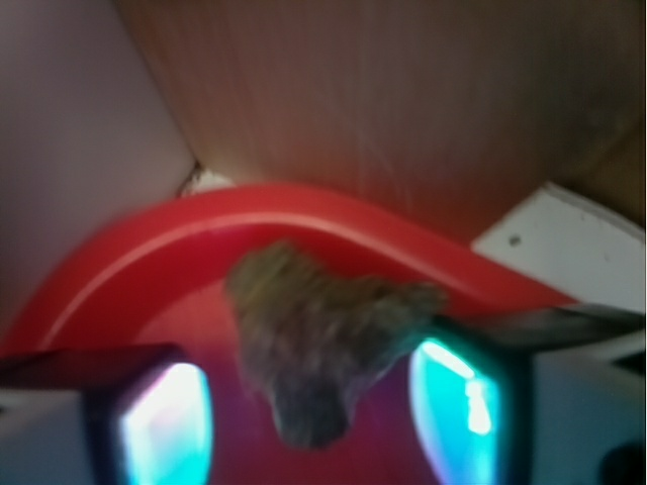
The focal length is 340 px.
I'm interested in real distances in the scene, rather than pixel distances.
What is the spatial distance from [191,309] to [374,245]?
0.046 m

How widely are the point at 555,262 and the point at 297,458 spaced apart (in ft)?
0.272

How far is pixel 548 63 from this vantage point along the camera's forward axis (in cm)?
3.4

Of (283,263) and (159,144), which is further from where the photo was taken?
(159,144)

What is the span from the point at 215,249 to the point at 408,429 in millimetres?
58

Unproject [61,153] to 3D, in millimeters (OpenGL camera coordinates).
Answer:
(-48, 18, -62)

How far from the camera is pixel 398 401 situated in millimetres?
72

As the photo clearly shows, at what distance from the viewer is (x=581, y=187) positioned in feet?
0.306

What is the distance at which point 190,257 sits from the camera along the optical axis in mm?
76

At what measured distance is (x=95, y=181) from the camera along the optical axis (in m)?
0.071

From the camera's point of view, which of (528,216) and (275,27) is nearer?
(275,27)

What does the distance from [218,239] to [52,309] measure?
0.038 meters

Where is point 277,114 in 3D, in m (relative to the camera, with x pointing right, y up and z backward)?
(-0.006, 0.025, -0.062)

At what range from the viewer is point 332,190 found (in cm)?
7.4

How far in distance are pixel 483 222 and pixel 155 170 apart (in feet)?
0.251

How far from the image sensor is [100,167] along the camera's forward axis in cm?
7.1

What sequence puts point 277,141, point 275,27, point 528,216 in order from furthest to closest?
1. point 528,216
2. point 277,141
3. point 275,27

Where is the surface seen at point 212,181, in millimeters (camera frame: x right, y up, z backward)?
(-27, 19, -95)

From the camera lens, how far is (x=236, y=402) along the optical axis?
73 mm

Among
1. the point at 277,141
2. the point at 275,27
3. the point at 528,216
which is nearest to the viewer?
the point at 275,27

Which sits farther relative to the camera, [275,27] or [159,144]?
[159,144]

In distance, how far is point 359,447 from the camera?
7.0 centimetres
